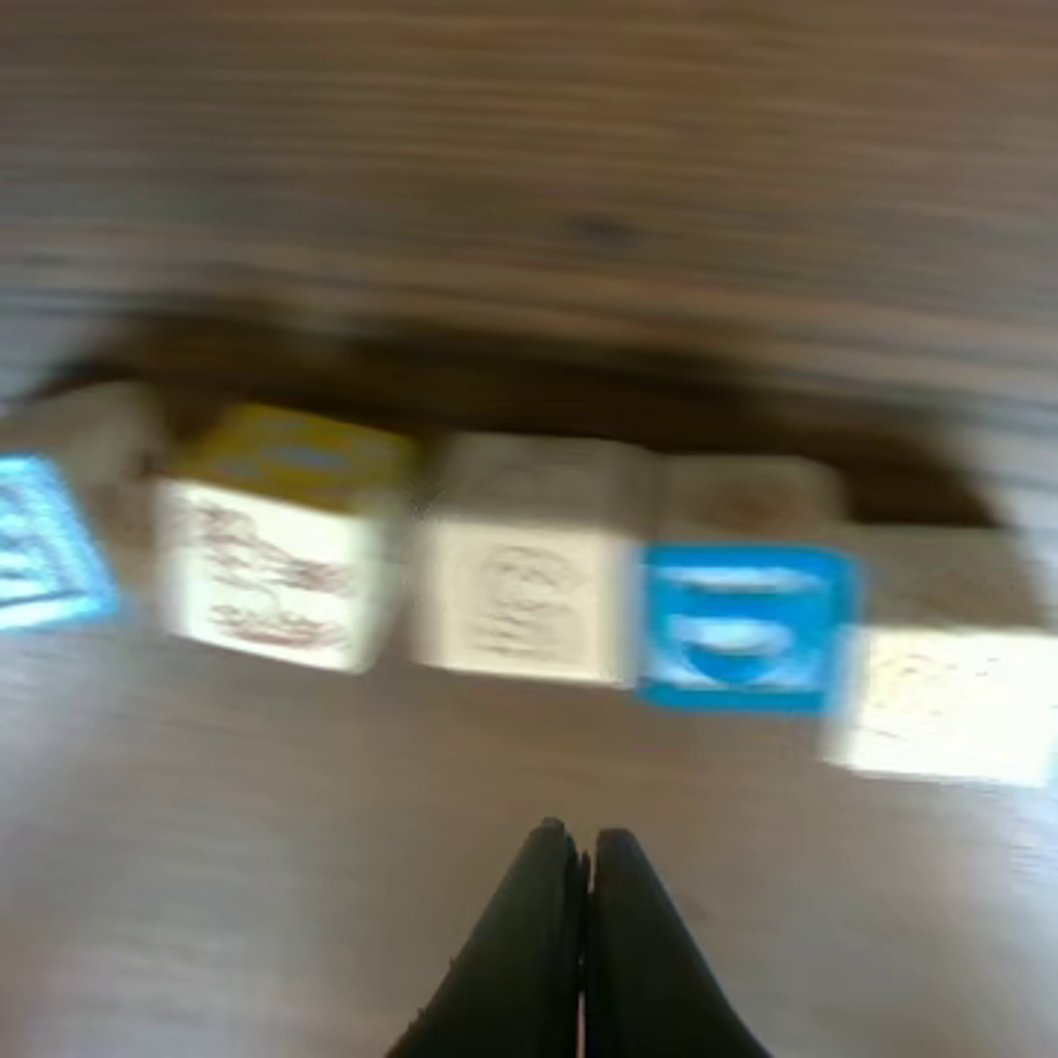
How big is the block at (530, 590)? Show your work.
Real size ≈ 4.0 cm
Edges: (521, 677), (546, 438)
Size in pixels = sqrt((546 - 521)^2 + (677 - 438)^2) = 240 px
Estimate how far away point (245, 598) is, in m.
0.150
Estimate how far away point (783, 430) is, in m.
0.159
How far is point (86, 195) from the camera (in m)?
0.153
